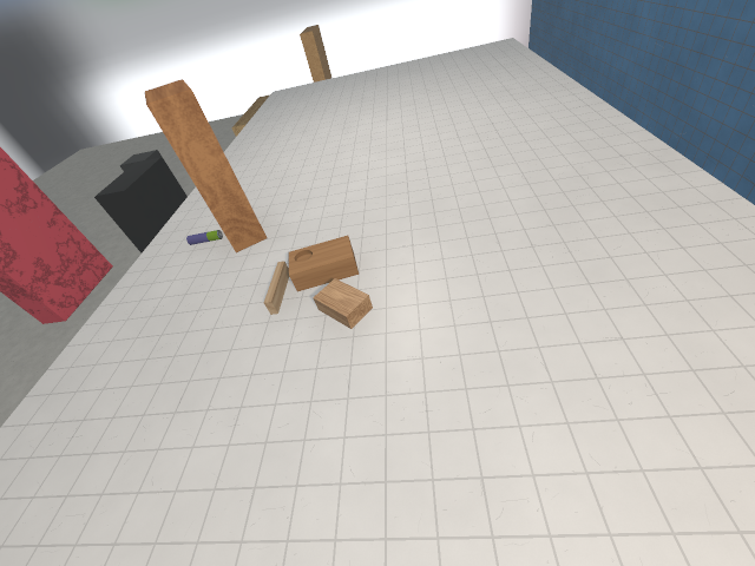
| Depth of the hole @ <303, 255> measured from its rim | 0.6 centimeters |
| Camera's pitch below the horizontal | 42 degrees |
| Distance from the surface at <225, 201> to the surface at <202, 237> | 10.6 centimeters |
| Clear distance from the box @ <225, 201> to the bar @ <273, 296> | 9.5 centimeters |
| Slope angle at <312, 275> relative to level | 89 degrees |
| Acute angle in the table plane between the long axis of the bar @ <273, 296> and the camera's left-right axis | 89 degrees |
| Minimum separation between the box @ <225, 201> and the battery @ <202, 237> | 0.6 centimeters |
